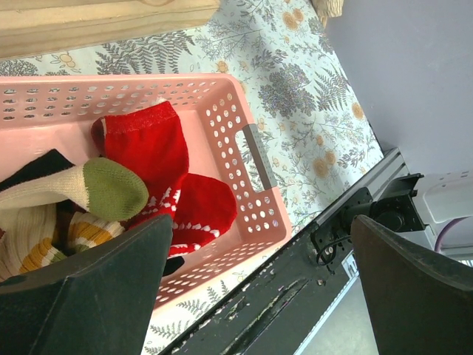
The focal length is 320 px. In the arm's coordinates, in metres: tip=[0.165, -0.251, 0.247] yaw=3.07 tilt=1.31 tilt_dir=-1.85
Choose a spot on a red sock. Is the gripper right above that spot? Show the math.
Red sock: pixel (207, 205)
Where the gripper would land: (119, 264)
Gap right in the picture ≈ 0.047 m
Gap up in the picture ≈ 0.049 m
Picture right, in the arm's axes = (cos(yaw), sin(yaw)) = (cos(3.07), sin(3.07)) = (-0.997, 0.072)
Picture up, in the arm's axes = (-sin(yaw), cos(yaw)) = (-0.072, -0.997)
Move = gap right × picture right + gap up × picture up = 0.047 × (-0.997, 0.072) + 0.049 × (-0.072, -0.997) = (-0.050, -0.045) m
Target = tip + move = (0.165, -0.251) + (-0.050, -0.045) = (0.115, -0.296) m
Distance to move = √((-0.050)² + (-0.045)²) = 0.067 m
Lined up (within 0.02 m)? 0.067 ≥ 0.02, so no
